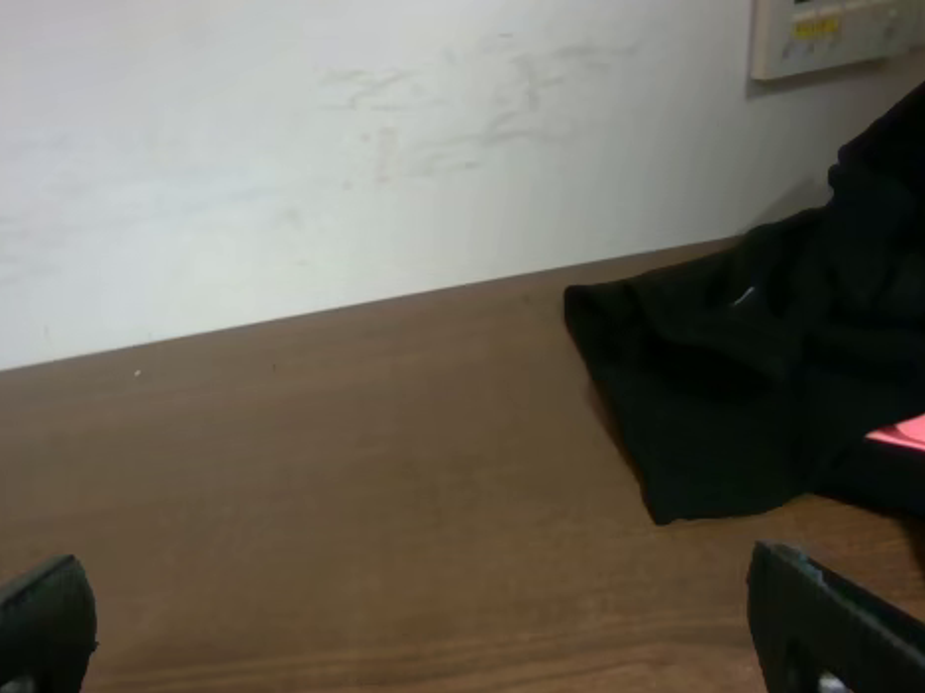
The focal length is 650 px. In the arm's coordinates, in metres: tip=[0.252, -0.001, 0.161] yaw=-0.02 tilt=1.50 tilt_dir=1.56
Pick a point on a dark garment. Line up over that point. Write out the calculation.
Dark garment: at (773, 347)
Where the gripper would land: below the image
Gap right in the image ≈ 0.180 m
Gap up in the image ≈ 0.227 m
Image right, in the arm's axes = (cos(yaw), sin(yaw)) = (cos(-0.02), sin(-0.02)) = (1.000, -0.020)
Image up, in the arm's axes = (-sin(yaw), cos(yaw)) = (0.020, 1.000)
Move = gap right · image right + gap up · image up = 0.180 · (1.000, -0.020) + 0.227 · (0.020, 1.000) = (0.185, 0.223) m
Goal = tip + move = (0.252, -0.001) + (0.185, 0.223) = (0.437, 0.222) m
Distance to move = √(0.185² + 0.223²) = 0.290 m
Lined up to begin with (within 0.02 m)? 0.290 ≥ 0.02, so no
